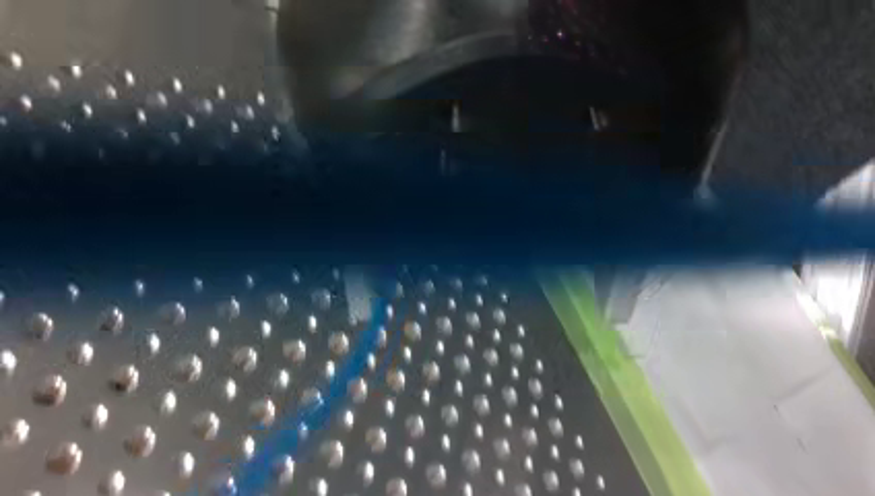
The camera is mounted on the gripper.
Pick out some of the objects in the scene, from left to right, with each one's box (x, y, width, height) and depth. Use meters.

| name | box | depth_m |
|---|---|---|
| studded metal sheet | [0, 267, 644, 229] | 0.203 |
| studded metal sheet | [0, 52, 289, 113] | 0.234 |
| blue cord | [225, 296, 163, 200] | 0.203 |
| yellow-green tape strip | [539, 271, 171, 225] | 0.342 |

